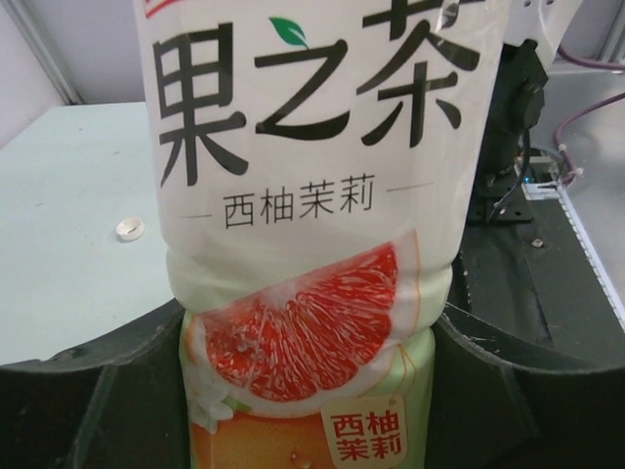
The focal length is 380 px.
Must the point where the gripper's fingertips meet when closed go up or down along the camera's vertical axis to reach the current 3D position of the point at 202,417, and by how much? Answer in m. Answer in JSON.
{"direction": "down", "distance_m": 0.027}

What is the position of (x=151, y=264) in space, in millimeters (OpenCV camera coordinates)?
(-184, 30, 427)

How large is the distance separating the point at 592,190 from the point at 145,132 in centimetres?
65.5

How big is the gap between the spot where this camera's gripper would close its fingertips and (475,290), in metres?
0.258

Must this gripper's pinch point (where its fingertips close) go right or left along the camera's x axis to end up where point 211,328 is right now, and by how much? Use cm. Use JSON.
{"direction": "left", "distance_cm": 2.2}

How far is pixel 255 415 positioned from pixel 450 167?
0.070 metres

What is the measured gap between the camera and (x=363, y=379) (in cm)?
8.3

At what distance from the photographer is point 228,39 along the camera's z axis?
0.229ft

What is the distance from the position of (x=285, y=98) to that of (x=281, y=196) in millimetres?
19

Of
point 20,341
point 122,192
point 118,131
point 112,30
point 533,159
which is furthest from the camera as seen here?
point 112,30

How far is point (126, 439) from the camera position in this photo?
6.8 cm

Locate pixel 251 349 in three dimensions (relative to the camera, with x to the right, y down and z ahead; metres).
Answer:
(-0.014, 0.025, 0.084)

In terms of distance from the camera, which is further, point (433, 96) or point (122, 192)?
point (122, 192)

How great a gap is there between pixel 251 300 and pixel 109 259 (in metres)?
0.422

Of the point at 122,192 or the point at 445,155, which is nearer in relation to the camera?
the point at 445,155

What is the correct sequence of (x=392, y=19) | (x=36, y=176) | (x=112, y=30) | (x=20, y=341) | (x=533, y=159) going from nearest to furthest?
(x=392, y=19) → (x=20, y=341) → (x=533, y=159) → (x=36, y=176) → (x=112, y=30)

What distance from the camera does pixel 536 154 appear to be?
485mm

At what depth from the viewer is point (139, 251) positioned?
17.44 inches

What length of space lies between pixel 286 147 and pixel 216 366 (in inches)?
2.04

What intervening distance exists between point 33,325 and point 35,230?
0.168 metres

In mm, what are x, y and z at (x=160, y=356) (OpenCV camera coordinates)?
(-33, 25, 81)

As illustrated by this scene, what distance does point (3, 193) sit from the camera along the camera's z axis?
0.563 meters

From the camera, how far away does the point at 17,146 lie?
66.7 cm

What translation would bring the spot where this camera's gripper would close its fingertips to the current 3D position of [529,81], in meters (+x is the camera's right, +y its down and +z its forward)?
(0.201, -0.163, 0.203)

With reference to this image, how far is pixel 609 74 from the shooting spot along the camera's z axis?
603 millimetres

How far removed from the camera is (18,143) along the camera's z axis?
673 millimetres
